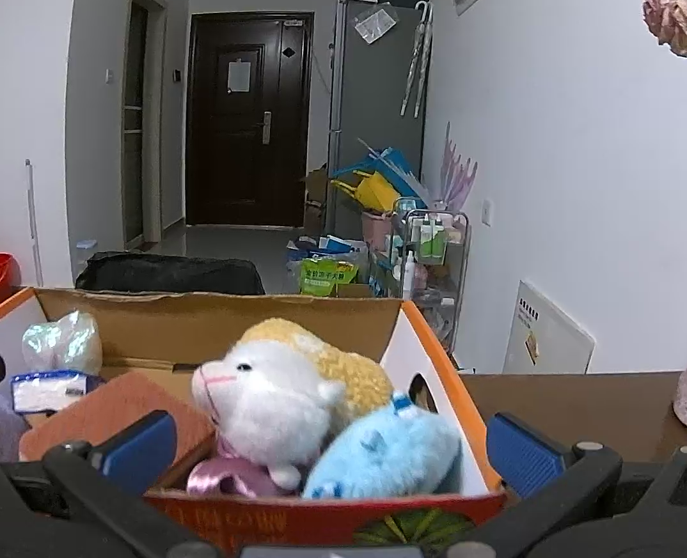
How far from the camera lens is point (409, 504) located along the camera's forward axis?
161 millimetres

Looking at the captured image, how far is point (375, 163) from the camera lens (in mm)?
2430

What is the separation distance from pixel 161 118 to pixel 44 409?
3.855 m

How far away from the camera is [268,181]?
4503 mm

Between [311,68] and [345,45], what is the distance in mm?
1789

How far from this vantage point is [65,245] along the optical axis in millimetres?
2343

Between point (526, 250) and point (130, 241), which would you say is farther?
point (130, 241)

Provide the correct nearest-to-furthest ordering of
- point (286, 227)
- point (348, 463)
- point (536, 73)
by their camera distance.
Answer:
point (348, 463) < point (536, 73) < point (286, 227)

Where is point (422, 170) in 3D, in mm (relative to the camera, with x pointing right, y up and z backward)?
(461, 633, -2713)

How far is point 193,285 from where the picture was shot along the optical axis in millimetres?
1052

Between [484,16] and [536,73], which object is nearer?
[536,73]

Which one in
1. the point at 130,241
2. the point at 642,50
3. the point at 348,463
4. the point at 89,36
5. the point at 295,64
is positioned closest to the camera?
the point at 348,463

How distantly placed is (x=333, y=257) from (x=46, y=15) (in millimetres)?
2180

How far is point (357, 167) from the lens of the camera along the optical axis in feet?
8.242

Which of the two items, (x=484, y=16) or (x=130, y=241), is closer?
(x=484, y=16)

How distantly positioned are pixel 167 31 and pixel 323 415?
422.8 cm

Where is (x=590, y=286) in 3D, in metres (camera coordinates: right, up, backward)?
(0.540, -0.011, -0.945)

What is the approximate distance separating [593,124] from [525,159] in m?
0.391

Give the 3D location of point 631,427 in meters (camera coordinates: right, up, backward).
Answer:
(0.238, -0.118, -0.326)

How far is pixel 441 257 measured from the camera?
173.4 cm

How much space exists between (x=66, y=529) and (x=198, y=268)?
1056mm

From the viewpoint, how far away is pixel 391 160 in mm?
2366

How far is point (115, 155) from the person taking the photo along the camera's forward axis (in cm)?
290.2
